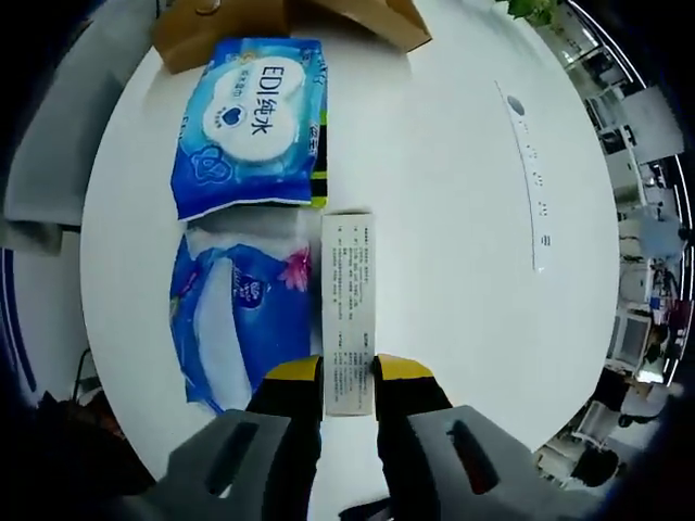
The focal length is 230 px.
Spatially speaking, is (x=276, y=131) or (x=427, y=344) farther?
(x=427, y=344)

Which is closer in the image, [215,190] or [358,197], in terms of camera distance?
[215,190]

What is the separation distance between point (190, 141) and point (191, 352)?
0.141m

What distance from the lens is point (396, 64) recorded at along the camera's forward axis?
192mm

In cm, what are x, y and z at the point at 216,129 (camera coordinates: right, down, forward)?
(-9.3, -8.9, 12.3)

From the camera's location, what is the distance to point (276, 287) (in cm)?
12.6

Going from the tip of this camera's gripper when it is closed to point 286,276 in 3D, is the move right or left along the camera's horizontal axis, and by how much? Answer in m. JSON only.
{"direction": "left", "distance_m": 0.048}

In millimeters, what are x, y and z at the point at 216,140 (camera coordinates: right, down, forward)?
(-91, -80, 124)

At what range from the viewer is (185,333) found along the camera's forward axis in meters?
0.101

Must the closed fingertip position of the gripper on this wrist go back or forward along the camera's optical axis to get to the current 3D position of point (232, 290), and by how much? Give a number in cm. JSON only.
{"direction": "back", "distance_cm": 1.8}

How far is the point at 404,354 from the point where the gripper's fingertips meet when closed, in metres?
0.076

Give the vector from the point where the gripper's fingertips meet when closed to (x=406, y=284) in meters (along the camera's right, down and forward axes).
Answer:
(0.037, -0.032, 0.058)

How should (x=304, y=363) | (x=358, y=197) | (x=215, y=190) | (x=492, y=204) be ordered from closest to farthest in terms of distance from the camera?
(x=304, y=363), (x=215, y=190), (x=358, y=197), (x=492, y=204)

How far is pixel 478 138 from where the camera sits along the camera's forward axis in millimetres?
204

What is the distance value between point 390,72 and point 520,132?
0.660ft

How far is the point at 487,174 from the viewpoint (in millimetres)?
203

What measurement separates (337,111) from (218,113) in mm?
106

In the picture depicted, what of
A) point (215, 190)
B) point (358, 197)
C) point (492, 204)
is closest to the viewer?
point (215, 190)

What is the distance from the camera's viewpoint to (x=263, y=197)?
0.421ft

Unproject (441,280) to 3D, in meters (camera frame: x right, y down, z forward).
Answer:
(0.082, 0.021, 0.191)

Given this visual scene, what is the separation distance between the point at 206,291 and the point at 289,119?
12.5cm

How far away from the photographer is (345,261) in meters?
0.117

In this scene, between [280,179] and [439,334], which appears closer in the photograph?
[280,179]

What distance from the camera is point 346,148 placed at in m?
0.181

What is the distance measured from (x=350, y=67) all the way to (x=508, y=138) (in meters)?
0.214

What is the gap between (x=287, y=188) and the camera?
0.132 meters

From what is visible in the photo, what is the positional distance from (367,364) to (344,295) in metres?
0.038
